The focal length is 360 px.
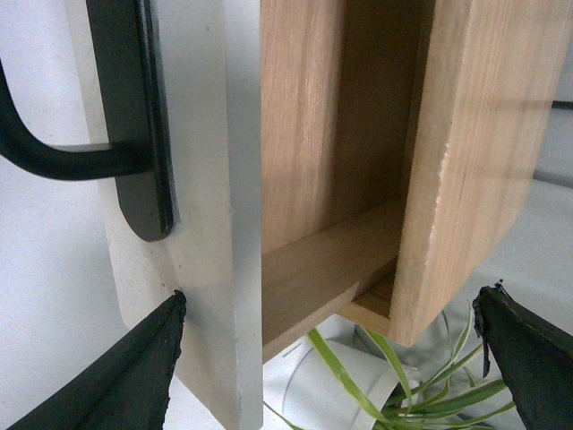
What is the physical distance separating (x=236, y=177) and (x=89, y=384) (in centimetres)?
4.9

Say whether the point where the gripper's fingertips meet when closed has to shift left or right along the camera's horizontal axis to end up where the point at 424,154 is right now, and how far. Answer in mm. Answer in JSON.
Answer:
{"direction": "right", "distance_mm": 40}

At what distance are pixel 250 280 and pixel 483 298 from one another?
0.064 metres

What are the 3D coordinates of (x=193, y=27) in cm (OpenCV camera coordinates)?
(-1.8, -3.7, 6.9)

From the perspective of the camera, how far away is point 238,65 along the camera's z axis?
0.068 m

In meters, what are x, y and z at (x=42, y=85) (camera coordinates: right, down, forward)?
(-0.139, -0.076, 0.202)

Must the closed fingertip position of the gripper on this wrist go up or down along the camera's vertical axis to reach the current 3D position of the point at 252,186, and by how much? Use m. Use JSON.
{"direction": "up", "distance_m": 0.030}

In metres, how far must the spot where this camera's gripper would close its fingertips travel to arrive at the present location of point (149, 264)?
0.053

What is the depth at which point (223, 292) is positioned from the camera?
3.41 inches

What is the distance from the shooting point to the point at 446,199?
0.133 meters

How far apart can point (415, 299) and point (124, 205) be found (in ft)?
0.365

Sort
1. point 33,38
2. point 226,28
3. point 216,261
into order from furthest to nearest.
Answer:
point 33,38 > point 216,261 > point 226,28

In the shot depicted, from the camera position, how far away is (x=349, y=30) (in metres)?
0.193

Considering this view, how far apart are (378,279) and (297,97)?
0.098 meters

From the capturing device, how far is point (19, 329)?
224 mm

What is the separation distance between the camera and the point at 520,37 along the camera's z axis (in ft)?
0.506

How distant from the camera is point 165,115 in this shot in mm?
82

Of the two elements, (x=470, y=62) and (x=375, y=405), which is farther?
(x=375, y=405)

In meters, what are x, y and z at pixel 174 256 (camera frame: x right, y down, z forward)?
(-0.031, 0.010, 0.099)

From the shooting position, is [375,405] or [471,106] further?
[375,405]

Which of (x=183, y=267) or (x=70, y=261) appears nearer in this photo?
(x=183, y=267)

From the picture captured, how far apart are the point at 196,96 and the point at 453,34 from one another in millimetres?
85

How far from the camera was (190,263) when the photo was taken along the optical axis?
94mm

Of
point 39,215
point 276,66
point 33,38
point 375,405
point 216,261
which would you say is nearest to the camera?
point 216,261

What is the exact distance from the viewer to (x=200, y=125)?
7.5 cm

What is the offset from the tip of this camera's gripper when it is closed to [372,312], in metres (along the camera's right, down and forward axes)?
(0.030, 0.018, 0.055)

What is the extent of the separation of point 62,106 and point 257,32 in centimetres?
19.4
